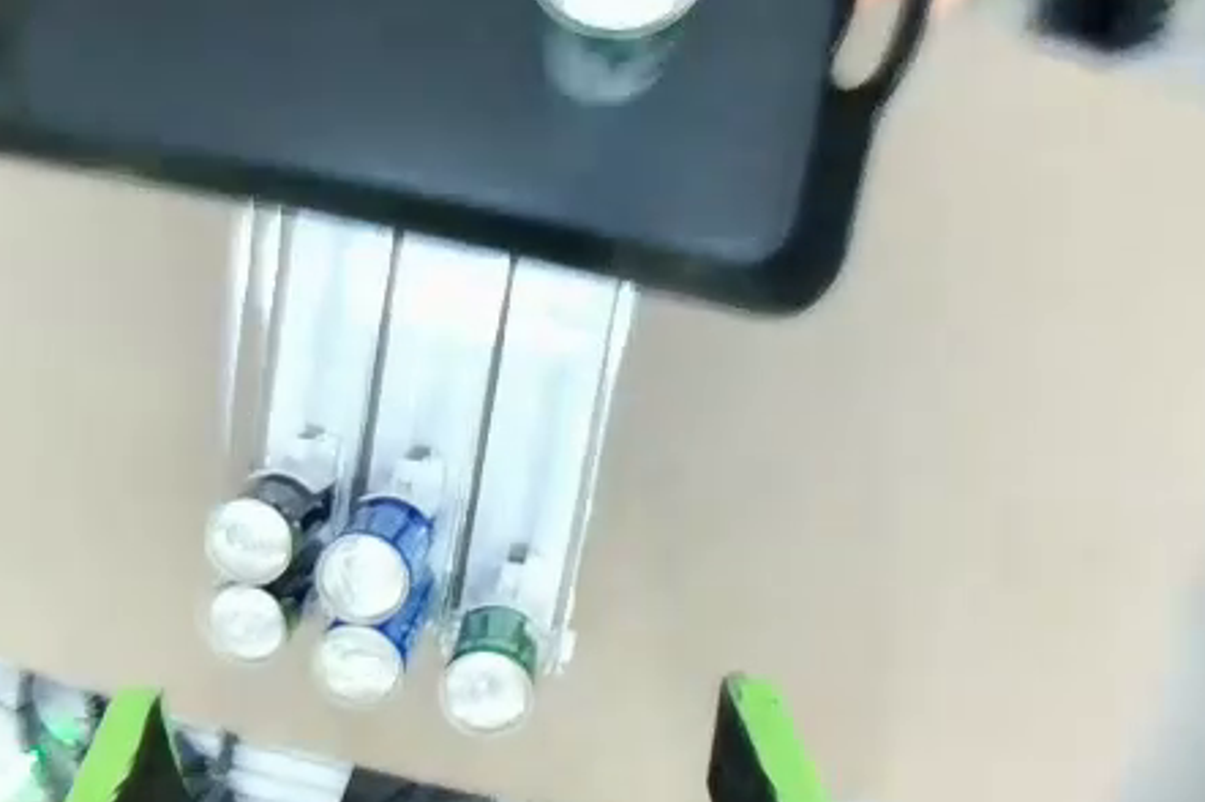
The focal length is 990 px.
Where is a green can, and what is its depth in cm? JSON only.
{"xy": [494, 666], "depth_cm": 52.6}
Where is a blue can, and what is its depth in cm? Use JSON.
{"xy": [366, 574], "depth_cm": 52.9}
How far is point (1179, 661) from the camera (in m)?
1.50
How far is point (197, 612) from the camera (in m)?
0.70
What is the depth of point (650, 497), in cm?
64.5
